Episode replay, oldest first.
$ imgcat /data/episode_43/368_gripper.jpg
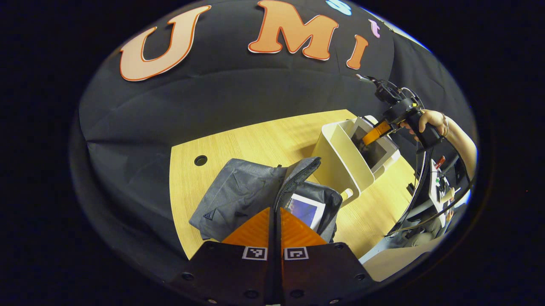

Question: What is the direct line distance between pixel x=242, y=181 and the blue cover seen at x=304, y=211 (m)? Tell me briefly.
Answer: About 0.213 m, straight-line.

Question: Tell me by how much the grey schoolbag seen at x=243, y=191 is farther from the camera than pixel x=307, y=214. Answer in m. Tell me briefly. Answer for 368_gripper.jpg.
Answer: By about 0.053 m.

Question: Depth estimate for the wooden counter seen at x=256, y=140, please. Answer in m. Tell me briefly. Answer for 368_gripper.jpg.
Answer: 0.590 m, roughly.

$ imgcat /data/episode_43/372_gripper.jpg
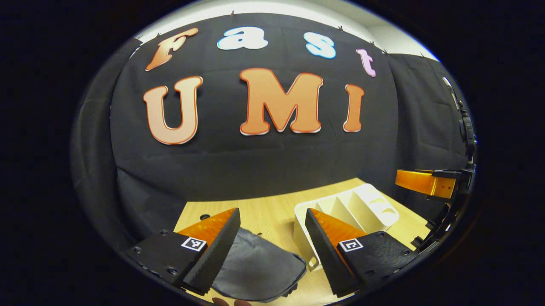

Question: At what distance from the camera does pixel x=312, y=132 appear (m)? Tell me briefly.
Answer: Roughly 0.637 m.

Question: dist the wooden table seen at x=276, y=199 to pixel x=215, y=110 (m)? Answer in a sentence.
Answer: The distance is about 0.584 m.

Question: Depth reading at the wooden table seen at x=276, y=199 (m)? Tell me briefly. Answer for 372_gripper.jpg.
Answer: Maybe 0.699 m.

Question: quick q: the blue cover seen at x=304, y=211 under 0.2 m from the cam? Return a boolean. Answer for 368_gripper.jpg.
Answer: False

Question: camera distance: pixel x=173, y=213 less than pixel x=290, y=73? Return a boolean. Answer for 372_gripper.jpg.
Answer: False

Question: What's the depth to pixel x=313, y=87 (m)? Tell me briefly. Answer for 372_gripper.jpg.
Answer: Roughly 0.534 m.

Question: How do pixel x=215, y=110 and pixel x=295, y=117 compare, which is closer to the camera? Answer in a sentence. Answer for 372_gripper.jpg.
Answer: It's pixel x=215, y=110.

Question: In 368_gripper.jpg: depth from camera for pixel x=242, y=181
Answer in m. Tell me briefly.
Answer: Maybe 0.417 m.

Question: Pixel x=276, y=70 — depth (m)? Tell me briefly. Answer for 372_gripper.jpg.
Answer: 0.466 m.

